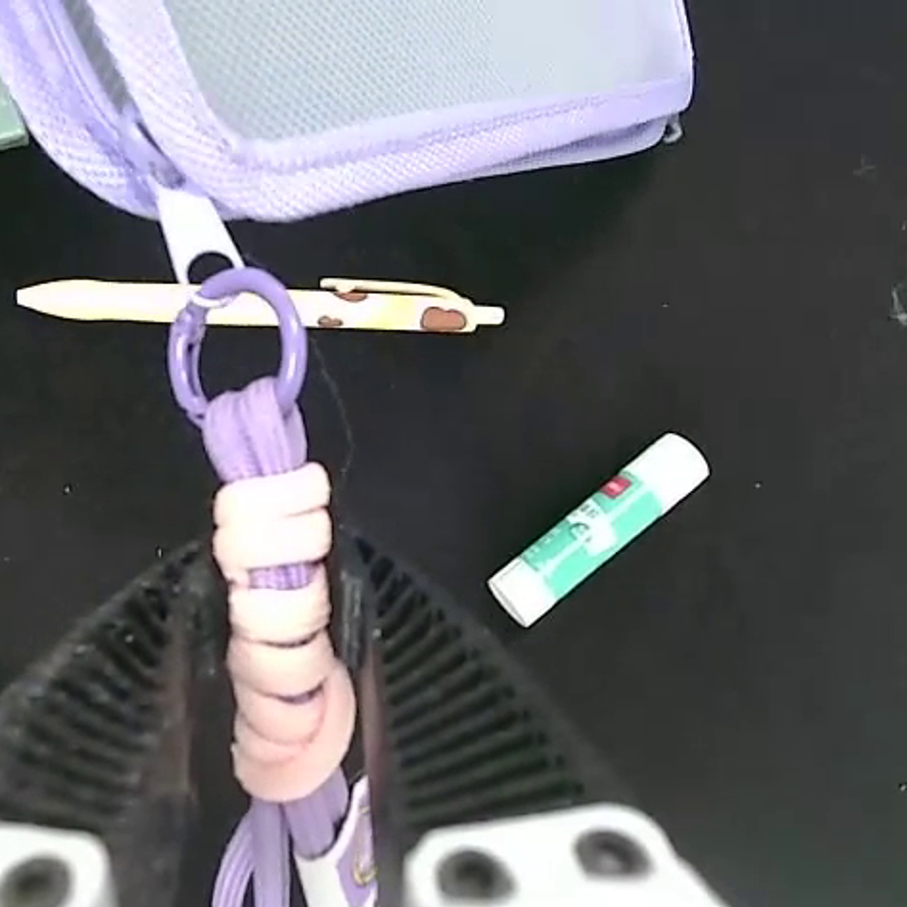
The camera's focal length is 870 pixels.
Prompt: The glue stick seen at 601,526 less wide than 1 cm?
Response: No.

